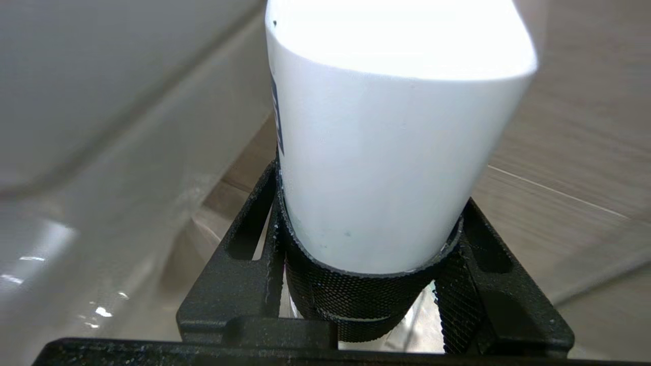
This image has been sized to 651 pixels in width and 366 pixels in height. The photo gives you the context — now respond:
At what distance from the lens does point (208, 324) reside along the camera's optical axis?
63 mm

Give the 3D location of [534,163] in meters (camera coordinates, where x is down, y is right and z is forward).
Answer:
(-0.018, 0.180, 0.283)

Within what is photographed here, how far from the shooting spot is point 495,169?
0.307 m

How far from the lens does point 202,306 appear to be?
6.6 cm

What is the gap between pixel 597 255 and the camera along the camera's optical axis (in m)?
0.327

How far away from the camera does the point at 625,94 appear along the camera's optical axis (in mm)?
212

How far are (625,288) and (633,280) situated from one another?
18 millimetres

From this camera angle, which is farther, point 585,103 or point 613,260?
point 613,260

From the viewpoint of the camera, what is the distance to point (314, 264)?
0.082 meters

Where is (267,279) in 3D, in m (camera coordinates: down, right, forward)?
(0.022, -0.013, 0.074)

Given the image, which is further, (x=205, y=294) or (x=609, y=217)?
(x=609, y=217)

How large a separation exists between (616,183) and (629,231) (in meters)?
0.061

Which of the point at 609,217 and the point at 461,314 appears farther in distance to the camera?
the point at 609,217

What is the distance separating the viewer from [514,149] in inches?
11.06

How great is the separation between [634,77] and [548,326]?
0.224 meters

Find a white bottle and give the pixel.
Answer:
(386, 152)

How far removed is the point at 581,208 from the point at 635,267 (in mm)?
88

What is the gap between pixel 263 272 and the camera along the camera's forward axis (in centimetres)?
7.5
